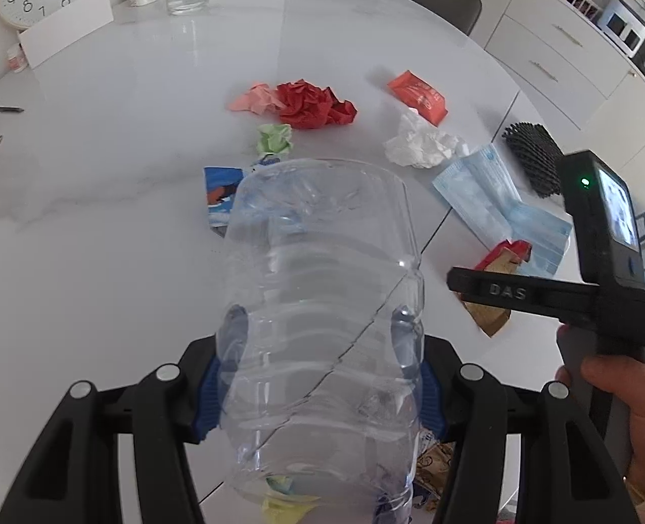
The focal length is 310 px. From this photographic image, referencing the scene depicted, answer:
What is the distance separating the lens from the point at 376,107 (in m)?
0.332

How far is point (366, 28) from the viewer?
0.422 metres

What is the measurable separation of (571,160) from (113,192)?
35.4 centimetres

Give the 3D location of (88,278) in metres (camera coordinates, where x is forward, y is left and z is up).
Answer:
(0.206, 0.194, -0.018)

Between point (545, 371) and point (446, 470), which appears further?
point (545, 371)

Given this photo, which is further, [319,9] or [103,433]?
[319,9]

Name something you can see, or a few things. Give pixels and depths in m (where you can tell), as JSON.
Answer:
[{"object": "clear plastic bottle", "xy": [318, 314]}, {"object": "folded blue printed paper", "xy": [219, 192], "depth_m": 0.210}, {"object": "white tabletop", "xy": [96, 212], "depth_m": 0.227}]

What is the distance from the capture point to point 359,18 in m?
0.437

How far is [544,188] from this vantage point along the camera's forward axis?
1.023 ft

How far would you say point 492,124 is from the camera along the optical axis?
14.63 inches

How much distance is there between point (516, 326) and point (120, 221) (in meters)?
0.378

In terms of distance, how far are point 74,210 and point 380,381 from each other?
29.9cm

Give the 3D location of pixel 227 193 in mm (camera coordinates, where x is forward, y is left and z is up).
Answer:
(212, 68, 48)

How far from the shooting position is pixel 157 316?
0.686 feet

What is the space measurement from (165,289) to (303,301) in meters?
0.175

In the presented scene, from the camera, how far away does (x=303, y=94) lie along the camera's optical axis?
0.901 ft

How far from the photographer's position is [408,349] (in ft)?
0.283

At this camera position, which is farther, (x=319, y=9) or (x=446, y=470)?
(x=319, y=9)
